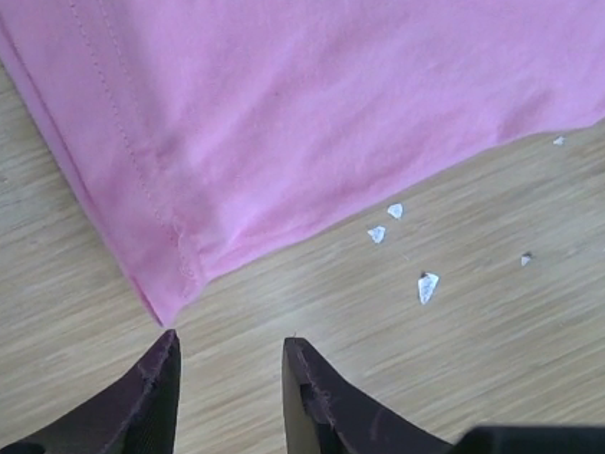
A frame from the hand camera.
| the spot at column 46, row 124–the spot at column 582, row 112 distance (mm) | 169 |
| closer: the spot at column 497, row 414 or the spot at column 236, row 285 | spot at column 236, row 285 |
| camera depth of the spot at column 582, row 112 (mm) | 200 |
| straight-line distance the spot at column 292, row 164 to the spot at column 479, row 188 (mm) | 77 |
